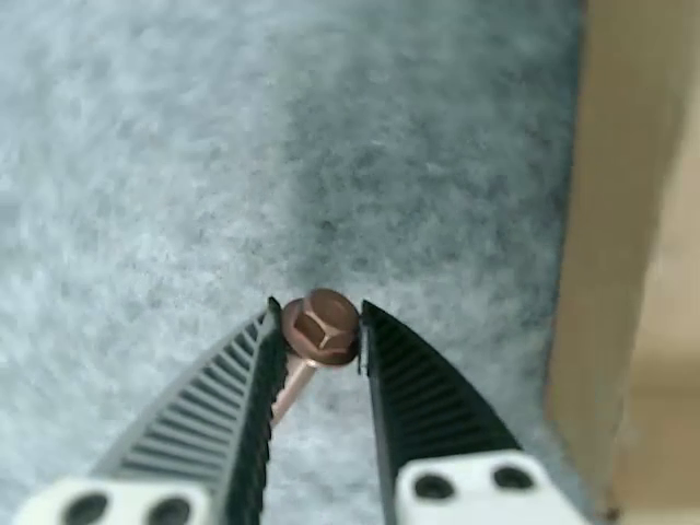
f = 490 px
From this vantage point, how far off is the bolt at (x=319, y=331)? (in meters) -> 0.109
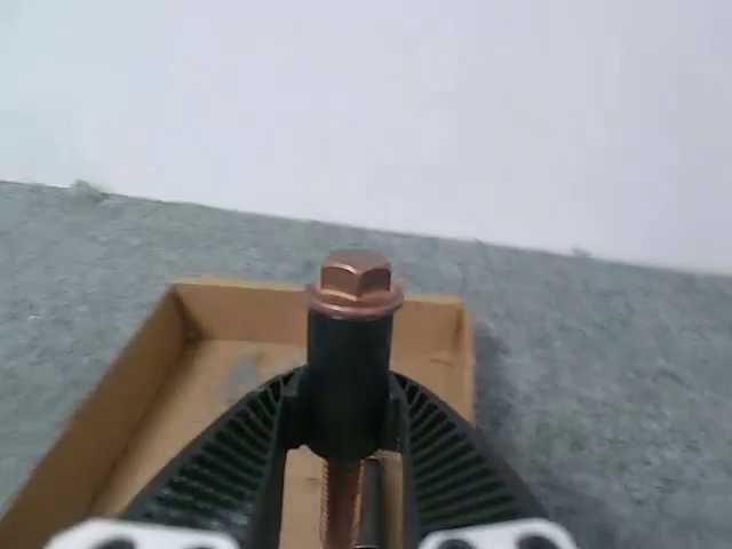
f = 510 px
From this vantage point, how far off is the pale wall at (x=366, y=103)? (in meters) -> 0.315
